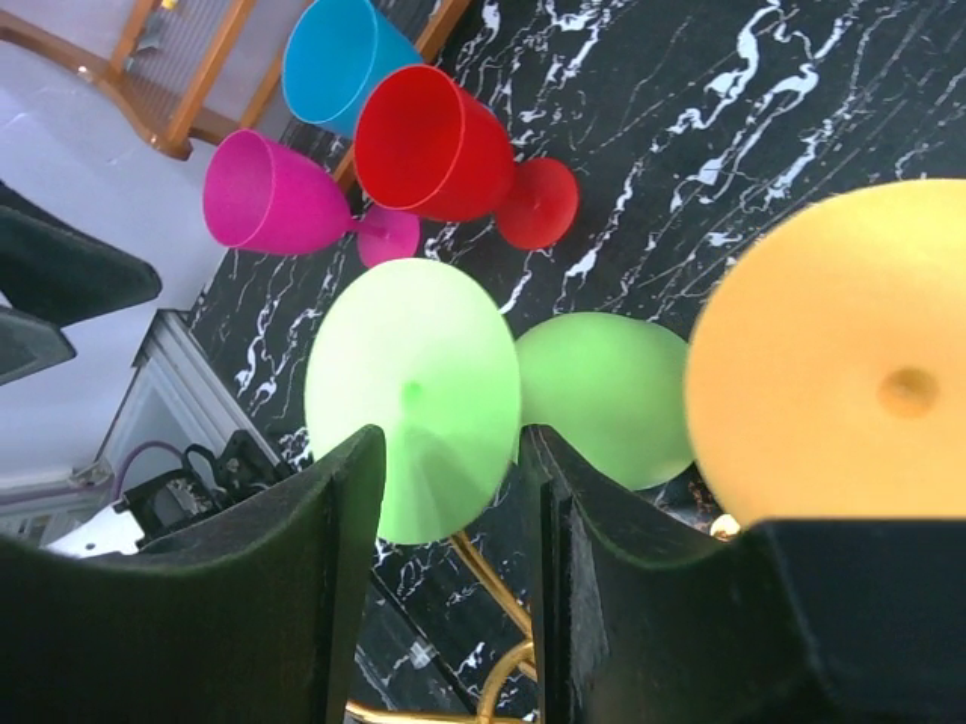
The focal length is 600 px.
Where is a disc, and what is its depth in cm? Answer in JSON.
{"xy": [414, 355], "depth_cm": 15.6}
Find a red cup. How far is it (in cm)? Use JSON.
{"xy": [433, 154], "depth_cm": 39.6}
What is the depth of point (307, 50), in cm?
40.0
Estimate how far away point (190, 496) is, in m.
0.530
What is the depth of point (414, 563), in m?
0.537
